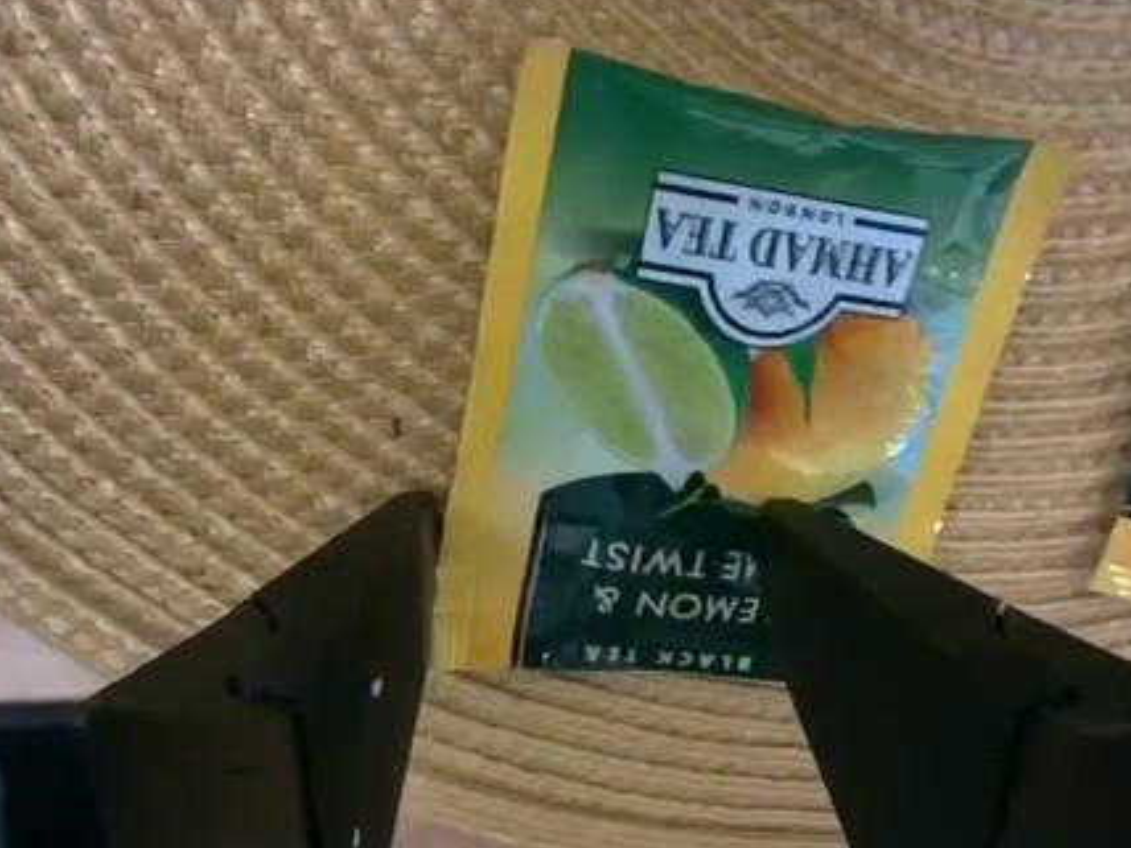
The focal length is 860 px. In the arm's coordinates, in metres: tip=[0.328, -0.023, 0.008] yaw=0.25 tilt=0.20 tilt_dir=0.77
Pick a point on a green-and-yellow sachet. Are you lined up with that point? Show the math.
Green-and-yellow sachet: pixel (733, 439)
Spot straight below the gripper: (604, 532)
Offset right in the picture: about 0.015 m
Offset up in the picture: about 0.013 m
Picture right, in the arm's axes = (cos(yaw), sin(yaw)) = (cos(0.25), sin(0.25)) = (0.969, 0.247)
Picture up, in the arm's axes = (-sin(yaw), cos(yaw)) = (-0.247, 0.969)
Move = offset right * picture right + offset up * picture up = 0.015 * (0.969, 0.247) + 0.013 * (-0.247, 0.969) = (0.011, 0.016) m
Goal = tip + move = (0.328, -0.023) + (0.011, 0.016) = (0.339, -0.007) m
Length of the move = sqrt(0.011^2 + 0.016^2) = 0.019 m
Lined up (within 0.02 m)? 0.019 < 0.02, so yes
